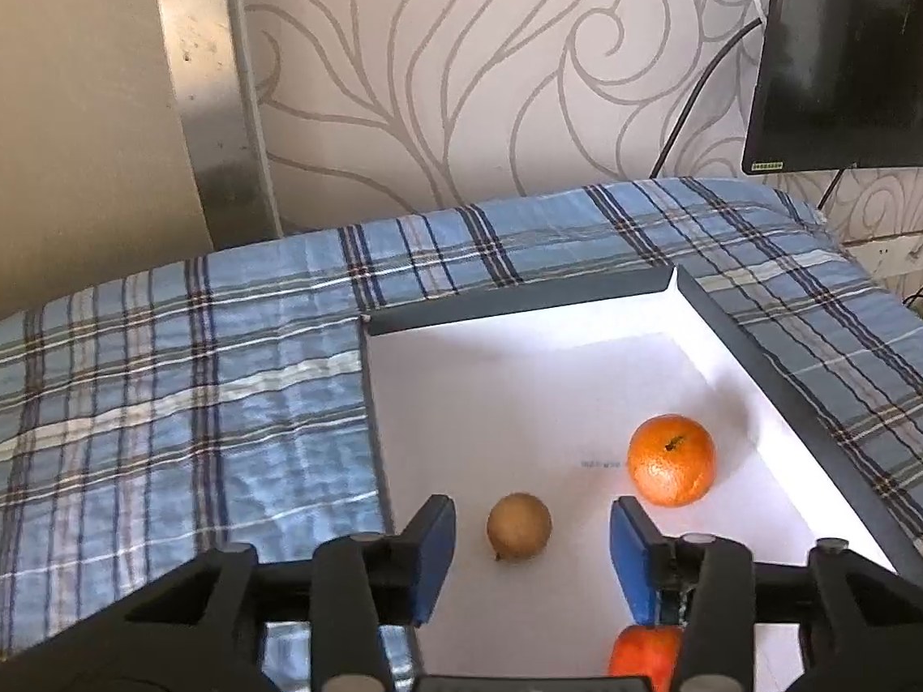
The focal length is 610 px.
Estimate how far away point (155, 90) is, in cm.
34.3
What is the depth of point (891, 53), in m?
0.513
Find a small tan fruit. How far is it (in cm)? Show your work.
Pixel: (519, 524)
Edges: (519, 492), (519, 560)
Size in pixels = 560 - 492 = 68 px
Real size ≈ 2.5 cm
Depth = focal length · real size / size in pixels = 610 · 2.5 / 68 = 22.4 cm
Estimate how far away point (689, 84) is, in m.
0.563
